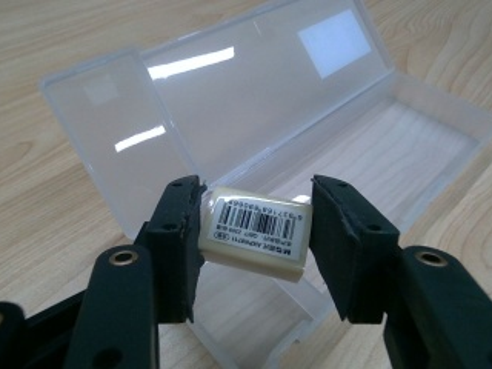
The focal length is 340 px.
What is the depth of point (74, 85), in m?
0.128
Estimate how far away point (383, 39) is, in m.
0.302
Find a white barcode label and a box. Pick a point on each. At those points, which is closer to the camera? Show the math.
White barcode label: pixel (257, 225), depth ≈ 8.7 cm
Box: pixel (269, 102), depth ≈ 18.1 cm
Comparison: 8.7 < 18.1
Closer to the camera: white barcode label
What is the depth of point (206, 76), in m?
0.162
